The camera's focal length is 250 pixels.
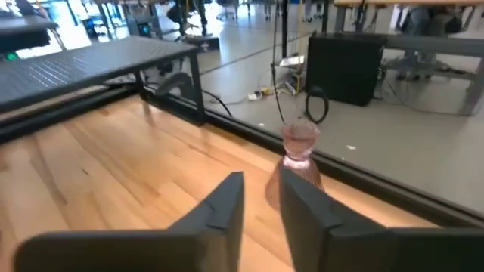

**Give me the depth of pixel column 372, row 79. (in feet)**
6.8

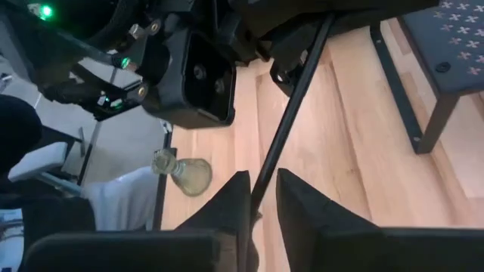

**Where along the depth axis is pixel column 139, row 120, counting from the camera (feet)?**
6.5

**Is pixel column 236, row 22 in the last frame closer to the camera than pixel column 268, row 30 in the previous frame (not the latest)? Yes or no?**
yes

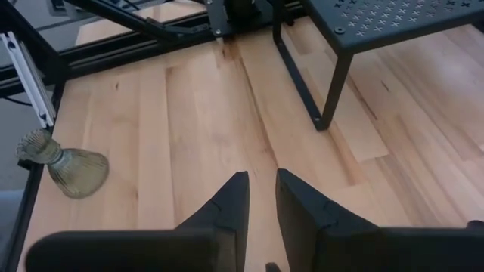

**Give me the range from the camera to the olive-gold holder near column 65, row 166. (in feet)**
1.0

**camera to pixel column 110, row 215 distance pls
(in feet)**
1.0

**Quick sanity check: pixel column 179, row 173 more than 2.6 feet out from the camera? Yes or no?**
no

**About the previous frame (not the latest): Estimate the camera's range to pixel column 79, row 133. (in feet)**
7.8

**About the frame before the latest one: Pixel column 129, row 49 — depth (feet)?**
0.4

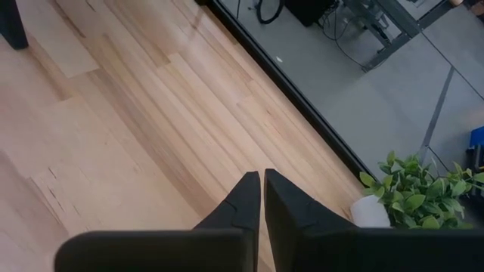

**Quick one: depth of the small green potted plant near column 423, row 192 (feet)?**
1.1

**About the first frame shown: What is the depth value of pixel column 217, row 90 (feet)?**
9.1

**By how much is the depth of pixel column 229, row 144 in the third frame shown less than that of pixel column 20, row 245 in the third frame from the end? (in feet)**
0.8

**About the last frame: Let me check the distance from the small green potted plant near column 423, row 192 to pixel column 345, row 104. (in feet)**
6.3

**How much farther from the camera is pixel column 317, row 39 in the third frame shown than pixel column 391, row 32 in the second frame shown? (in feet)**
0.2

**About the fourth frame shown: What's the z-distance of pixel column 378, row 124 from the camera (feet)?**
7.1

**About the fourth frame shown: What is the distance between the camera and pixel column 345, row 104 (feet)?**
6.8

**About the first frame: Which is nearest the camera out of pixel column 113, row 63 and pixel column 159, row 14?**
pixel column 113, row 63

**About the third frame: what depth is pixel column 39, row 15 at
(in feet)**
7.8

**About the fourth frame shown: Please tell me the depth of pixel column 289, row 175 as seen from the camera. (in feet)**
1.3

